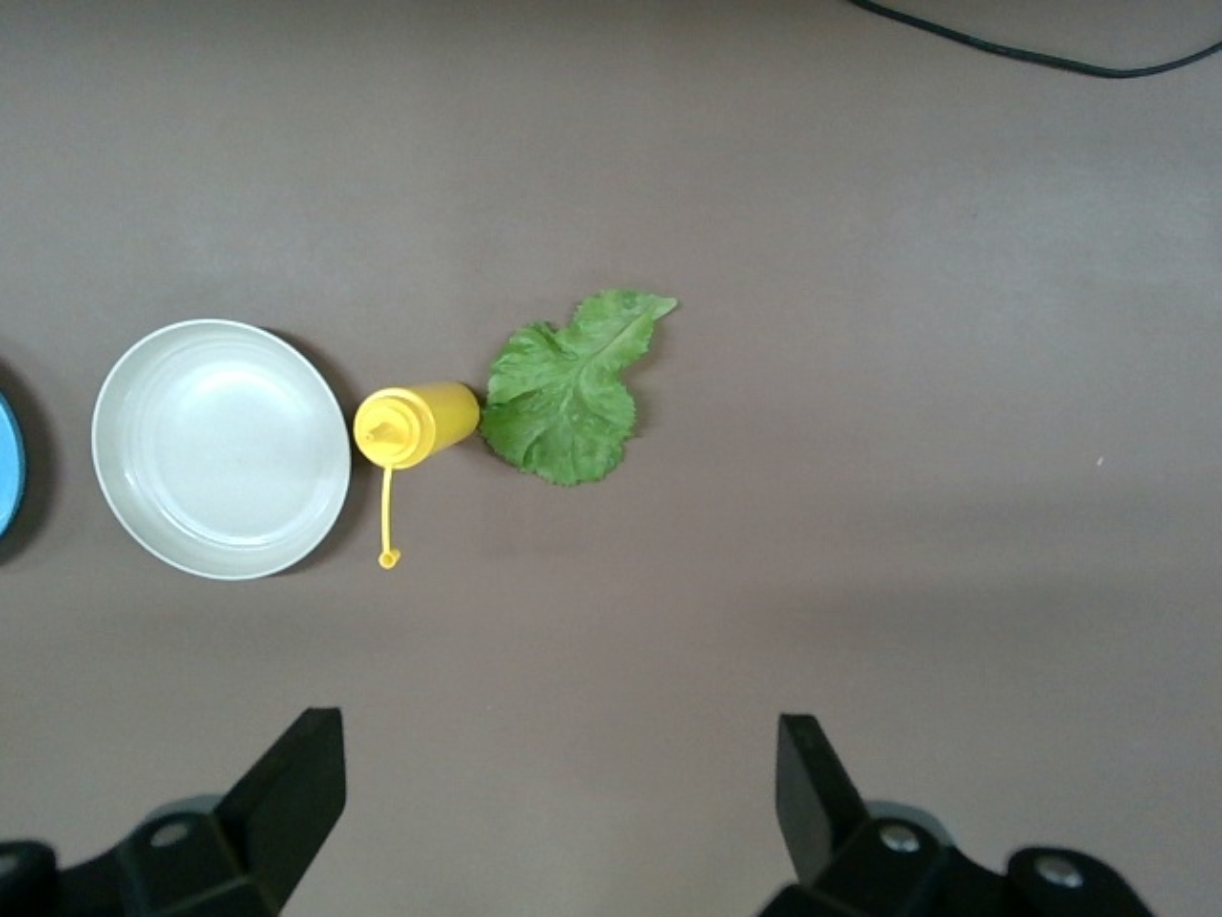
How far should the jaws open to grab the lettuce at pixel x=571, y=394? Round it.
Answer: roughly 10 cm
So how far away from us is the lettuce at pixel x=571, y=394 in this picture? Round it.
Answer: roughly 54 cm
